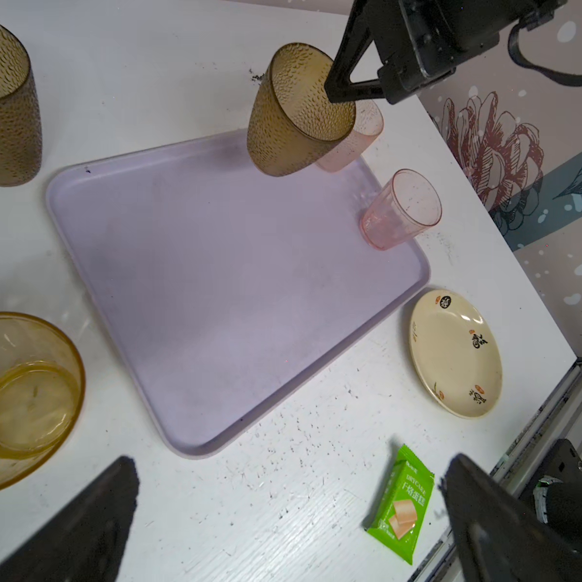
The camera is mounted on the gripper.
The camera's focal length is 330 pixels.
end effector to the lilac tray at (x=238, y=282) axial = 10 inches
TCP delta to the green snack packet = 4 inches to the right, then 9 inches down, then 5 inches forward
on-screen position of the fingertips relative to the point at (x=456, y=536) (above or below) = above
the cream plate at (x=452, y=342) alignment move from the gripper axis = 9 inches to the right, then 7 inches down
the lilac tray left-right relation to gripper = left
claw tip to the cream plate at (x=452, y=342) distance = 16 inches
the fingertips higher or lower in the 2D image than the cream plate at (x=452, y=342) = lower
